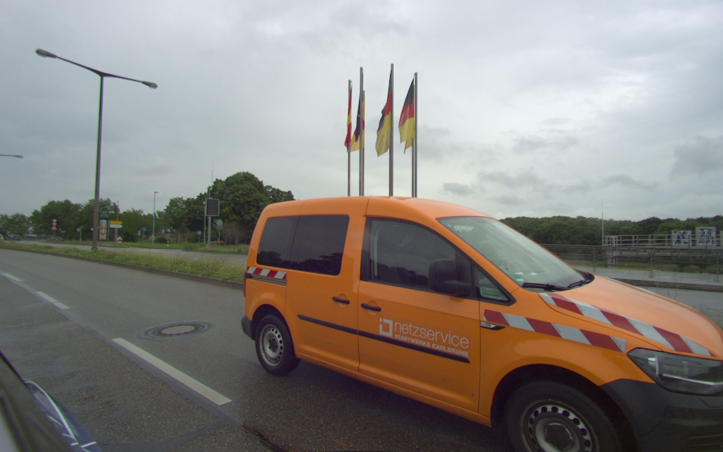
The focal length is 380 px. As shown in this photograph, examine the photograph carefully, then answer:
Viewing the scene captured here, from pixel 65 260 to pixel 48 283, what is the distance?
10626mm

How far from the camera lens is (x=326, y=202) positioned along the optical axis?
14.2ft

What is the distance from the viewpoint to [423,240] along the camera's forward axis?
14.7 ft

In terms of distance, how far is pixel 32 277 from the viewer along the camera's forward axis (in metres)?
11.8

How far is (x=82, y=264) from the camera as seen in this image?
16.4m

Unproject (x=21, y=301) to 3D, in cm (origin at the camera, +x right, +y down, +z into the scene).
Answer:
(-683, 153, 768)

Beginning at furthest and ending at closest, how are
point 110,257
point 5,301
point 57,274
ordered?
point 110,257
point 57,274
point 5,301

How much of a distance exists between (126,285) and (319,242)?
8830 millimetres

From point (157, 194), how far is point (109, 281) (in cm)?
5496

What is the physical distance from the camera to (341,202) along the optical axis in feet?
15.5

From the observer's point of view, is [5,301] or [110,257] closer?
[5,301]

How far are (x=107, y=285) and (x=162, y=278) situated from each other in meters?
1.58

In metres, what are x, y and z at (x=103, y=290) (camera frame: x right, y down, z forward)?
(-5.97, 1.52, 8.89)

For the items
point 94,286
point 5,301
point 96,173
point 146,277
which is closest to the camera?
point 5,301

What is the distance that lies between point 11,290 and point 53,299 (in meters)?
2.07

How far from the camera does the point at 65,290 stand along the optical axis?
918 cm

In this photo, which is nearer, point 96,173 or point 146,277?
point 146,277

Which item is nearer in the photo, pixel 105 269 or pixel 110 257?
pixel 105 269

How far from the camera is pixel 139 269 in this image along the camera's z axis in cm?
1376

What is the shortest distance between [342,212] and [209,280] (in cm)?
763

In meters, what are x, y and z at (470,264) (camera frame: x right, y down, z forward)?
(1.21, 0.40, 3.96)

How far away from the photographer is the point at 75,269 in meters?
14.1

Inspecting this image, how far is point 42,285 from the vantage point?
9.97 m
